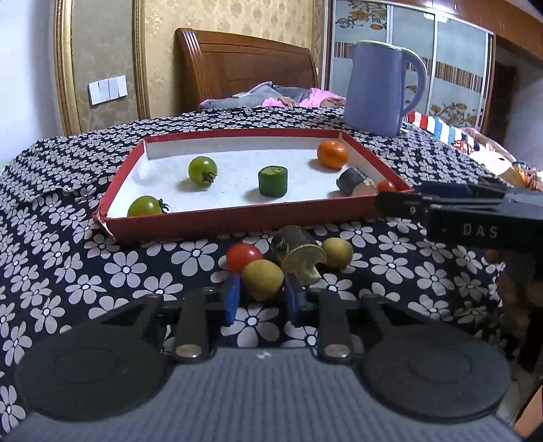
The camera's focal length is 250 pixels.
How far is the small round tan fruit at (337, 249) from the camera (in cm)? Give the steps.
Physical size: about 2.5 cm
Edges: (334, 237), (342, 268)
Size in the image = sqrt((342 - 334)^2 + (268 - 237)^2) = 32 px
Depth = focal length * physical size / size in the image = 250 * 2.5 / 32 = 19.5 cm
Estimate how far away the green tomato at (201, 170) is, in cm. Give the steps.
Physical size: about 3.3 cm
Edges: (188, 170), (217, 170)
Size in the image = 217 - 188 = 29 px
Depth = focal length * physical size / size in the image = 250 * 3.3 / 29 = 28.4 cm
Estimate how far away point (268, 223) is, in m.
0.223
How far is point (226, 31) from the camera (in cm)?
124.3
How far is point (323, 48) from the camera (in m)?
2.580
